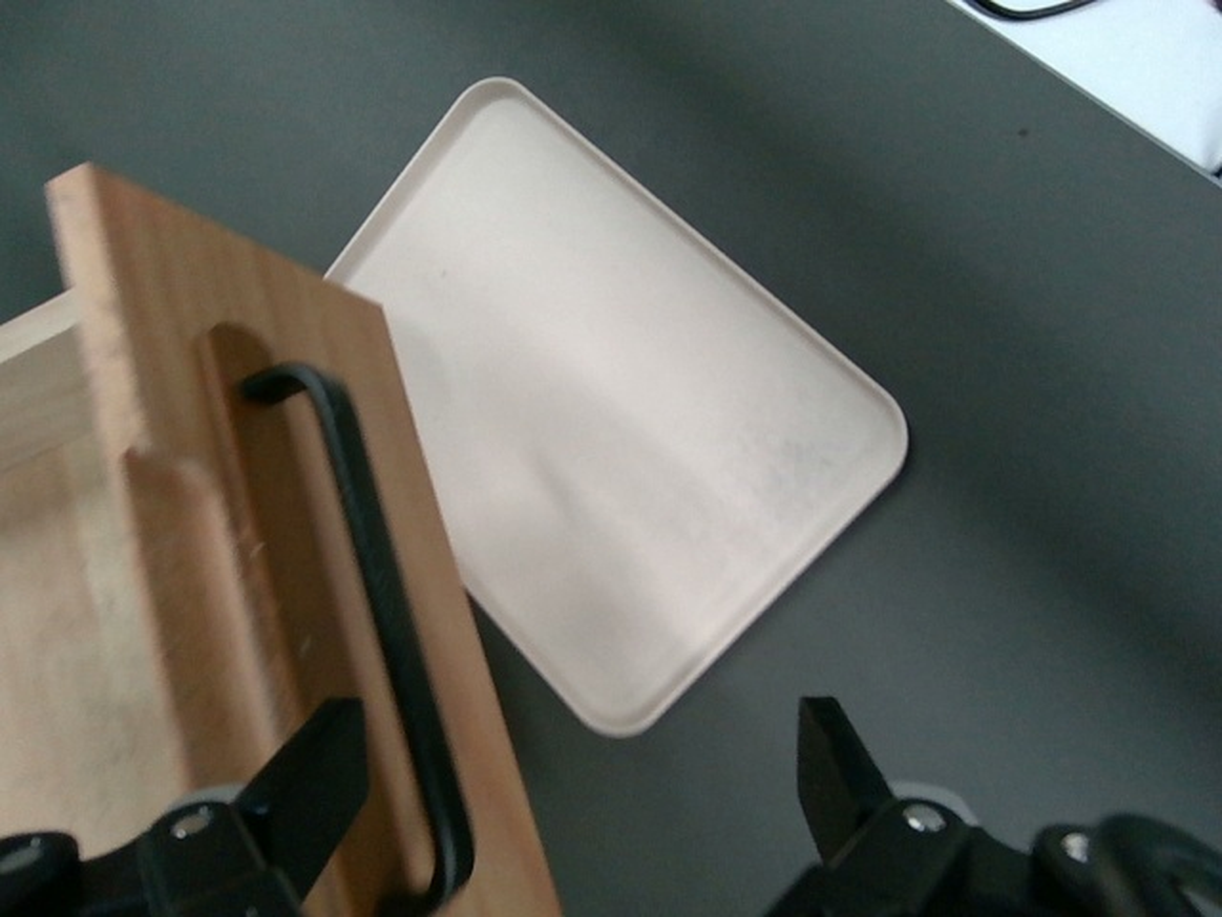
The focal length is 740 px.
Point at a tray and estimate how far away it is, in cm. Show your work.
Location: (646, 440)
Endpoints: (372, 213), (774, 595)
Span in the image = √((774 - 372)² + (595 - 213)²) = 555 px
Actual span ≈ 37.9 cm
Distance = focal length × actual span / span in the image = 740 × 37.9 / 555 = 50.5 cm
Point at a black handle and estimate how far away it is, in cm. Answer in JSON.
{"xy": [277, 383], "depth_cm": 20.8}
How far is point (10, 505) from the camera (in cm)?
33.1
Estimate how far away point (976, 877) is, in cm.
9.0
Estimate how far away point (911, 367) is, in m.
0.42
